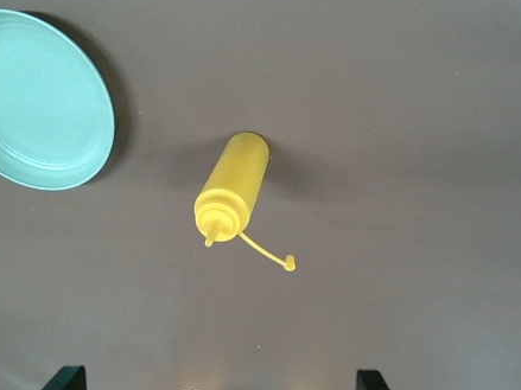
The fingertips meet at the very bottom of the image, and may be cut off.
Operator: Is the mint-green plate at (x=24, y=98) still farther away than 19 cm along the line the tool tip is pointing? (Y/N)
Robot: Y.
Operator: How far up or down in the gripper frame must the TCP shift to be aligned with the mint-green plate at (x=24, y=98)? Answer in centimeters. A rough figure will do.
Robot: Up 14 cm.
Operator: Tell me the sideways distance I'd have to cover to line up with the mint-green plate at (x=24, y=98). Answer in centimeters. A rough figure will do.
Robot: Left 22 cm.
